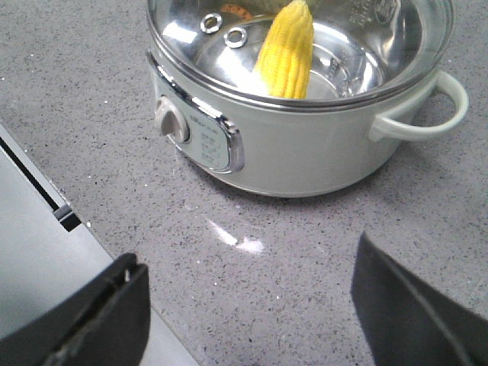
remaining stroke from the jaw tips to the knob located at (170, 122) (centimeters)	19.4
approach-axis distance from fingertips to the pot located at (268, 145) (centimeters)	15.9
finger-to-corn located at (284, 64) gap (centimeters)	24.1
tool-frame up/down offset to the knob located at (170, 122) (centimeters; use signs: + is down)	-0.5
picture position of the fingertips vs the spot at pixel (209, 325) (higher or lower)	higher
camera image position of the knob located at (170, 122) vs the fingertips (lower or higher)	higher
